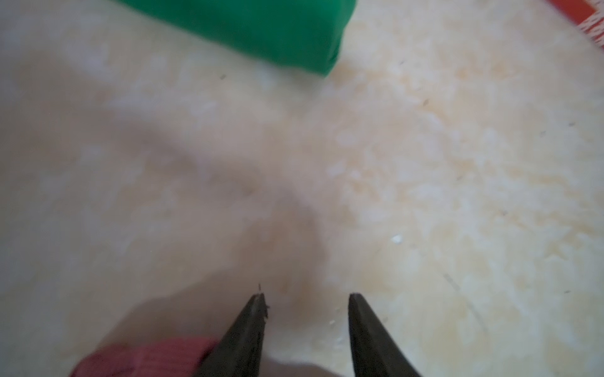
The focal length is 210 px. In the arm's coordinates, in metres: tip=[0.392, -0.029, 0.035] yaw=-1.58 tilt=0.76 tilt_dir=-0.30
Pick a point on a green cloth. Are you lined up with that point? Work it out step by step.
Green cloth: pixel (286, 32)
Going straight down, the gripper lands at: (293, 298)
Error right in the image ~ -0.015 m
Error up in the image ~ 0.120 m
Image right, in the arm's axes = (cos(yaw), sin(yaw)) = (cos(-1.58), sin(-1.58)) = (-0.009, -1.000)
Image up, in the arm's axes = (-sin(yaw), cos(yaw)) = (1.000, -0.009)
Move = error right * image right + error up * image up = -0.015 * (-0.009, -1.000) + 0.120 * (1.000, -0.009) = (0.120, 0.014) m
New position = tip + move = (0.392, -0.029) + (0.120, 0.014) = (0.512, -0.015) m
Distance to move = sqrt(0.120**2 + 0.014**2) = 0.121 m
Lined up (within 0.02 m)? 0.121 >= 0.02, so no
